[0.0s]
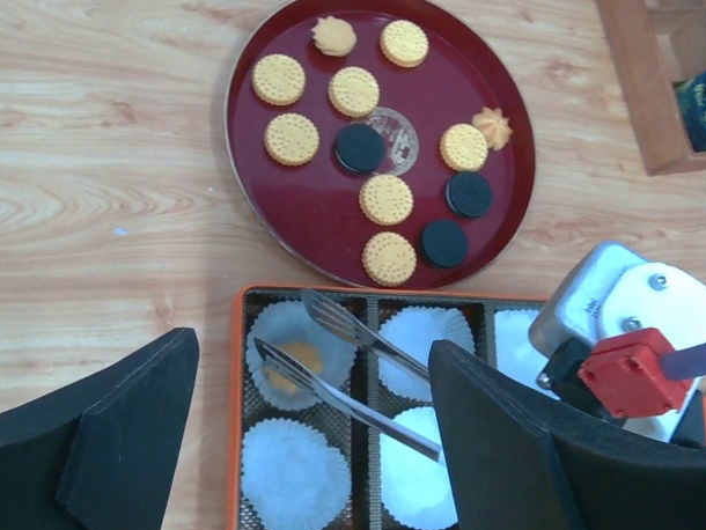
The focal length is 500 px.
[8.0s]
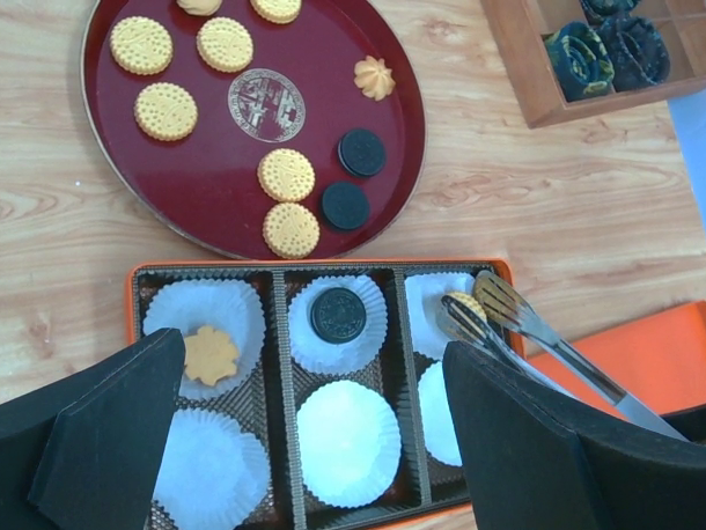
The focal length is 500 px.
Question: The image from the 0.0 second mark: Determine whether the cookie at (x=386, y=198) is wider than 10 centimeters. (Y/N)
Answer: N

